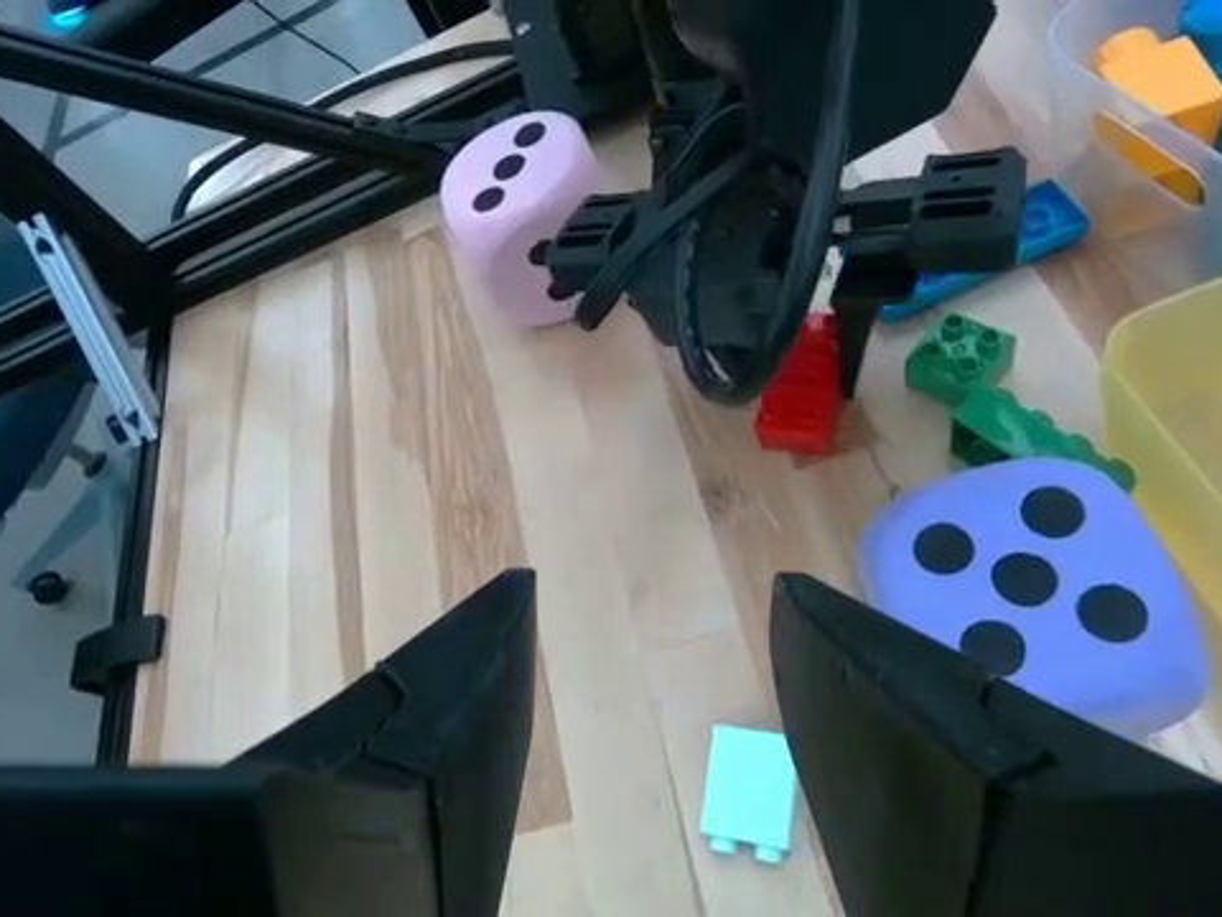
Would the NumPy slice img[:, img.shape[1] // 2:] include the blue block at x=1055, y=220?
Answer: yes
In a 1x2 grid whose cells are indexed by increasing x, which cell contains the green block at x=961, y=360, column 0 or column 1?
Answer: column 1
If someone behind the camera can't find the pink die at x=523, y=174, should I say check to the left or right of the blue block at x=1055, y=220?
Answer: left
In a left-to-right scan of the image, is the green block at x=961, y=360 met before or after the midpoint?
Answer: after
Going from the top of the image toward the bottom, which do you get to later: the green block at x=961, y=360 or the blue block at x=1055, y=220?
Answer: the green block
